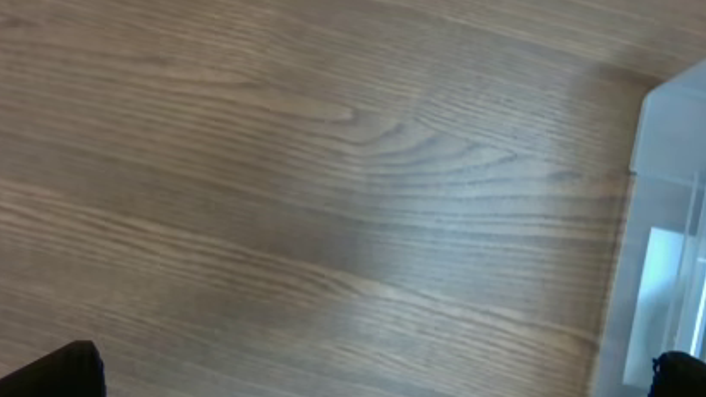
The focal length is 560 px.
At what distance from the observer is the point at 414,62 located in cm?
43.4

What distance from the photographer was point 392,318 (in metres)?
0.431

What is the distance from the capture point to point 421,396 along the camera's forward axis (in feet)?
1.415

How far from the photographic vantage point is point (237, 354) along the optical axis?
1.411 ft

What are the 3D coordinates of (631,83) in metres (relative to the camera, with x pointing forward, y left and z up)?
(0.435, -0.225, 0.093)

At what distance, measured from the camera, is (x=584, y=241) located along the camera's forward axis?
17.06 inches

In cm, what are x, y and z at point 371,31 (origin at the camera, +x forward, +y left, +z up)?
(43.4, -1.5, 13.1)

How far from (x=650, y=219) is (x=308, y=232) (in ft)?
0.887

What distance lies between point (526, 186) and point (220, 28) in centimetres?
26.9

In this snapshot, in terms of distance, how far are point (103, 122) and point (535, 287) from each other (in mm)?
355

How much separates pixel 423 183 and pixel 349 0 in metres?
0.155

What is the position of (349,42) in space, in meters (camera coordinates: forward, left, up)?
(0.434, 0.002, 0.123)

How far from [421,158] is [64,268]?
282mm

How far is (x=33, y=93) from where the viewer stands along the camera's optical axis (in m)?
0.431

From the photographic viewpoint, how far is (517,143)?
0.434 m

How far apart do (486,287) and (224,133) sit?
0.235 m

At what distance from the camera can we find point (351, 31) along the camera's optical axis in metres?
0.434

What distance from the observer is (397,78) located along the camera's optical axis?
43.4 cm
